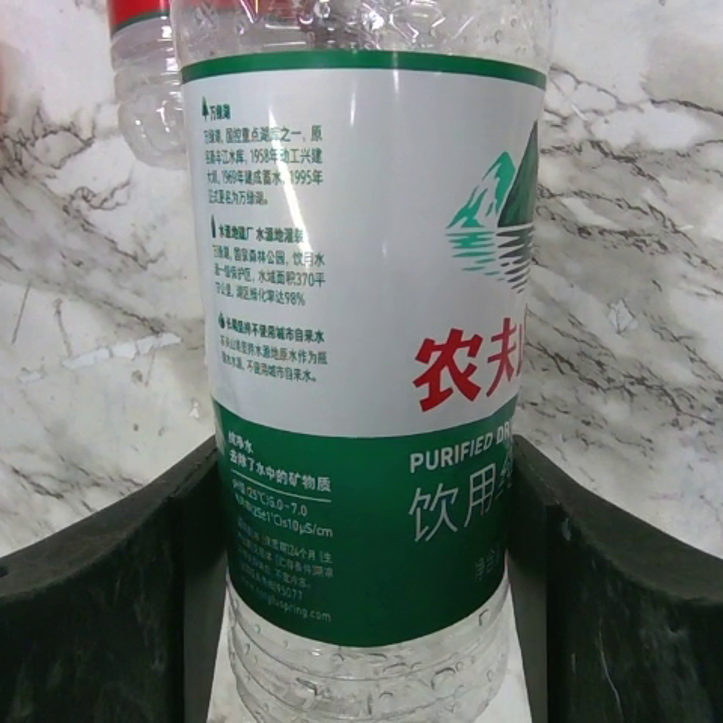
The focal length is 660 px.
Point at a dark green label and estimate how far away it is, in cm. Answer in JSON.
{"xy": [368, 518], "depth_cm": 10.3}
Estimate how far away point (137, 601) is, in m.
0.083
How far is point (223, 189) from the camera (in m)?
0.095
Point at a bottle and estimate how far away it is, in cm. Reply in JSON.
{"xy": [363, 139], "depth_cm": 8.6}
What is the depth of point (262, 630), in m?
0.115
